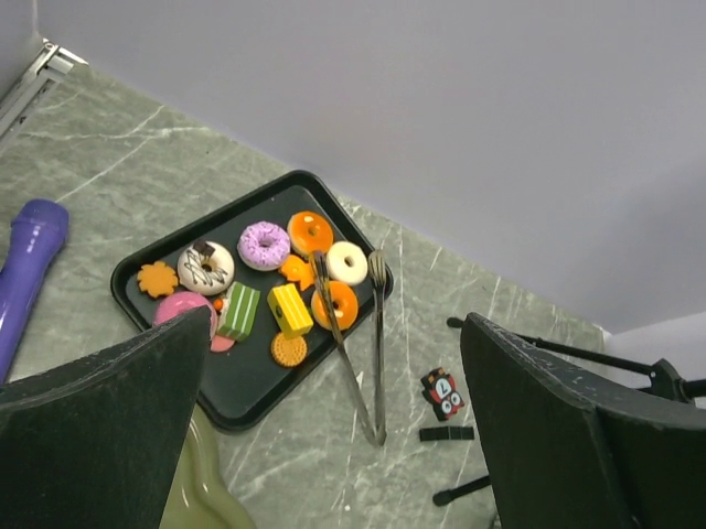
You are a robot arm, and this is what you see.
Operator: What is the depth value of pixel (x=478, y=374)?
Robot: 127mm
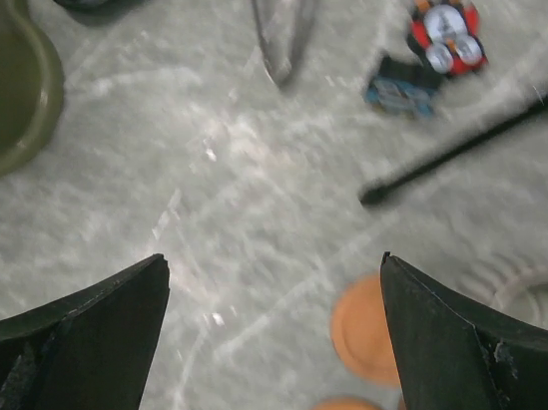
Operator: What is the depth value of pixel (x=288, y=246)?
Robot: 335mm
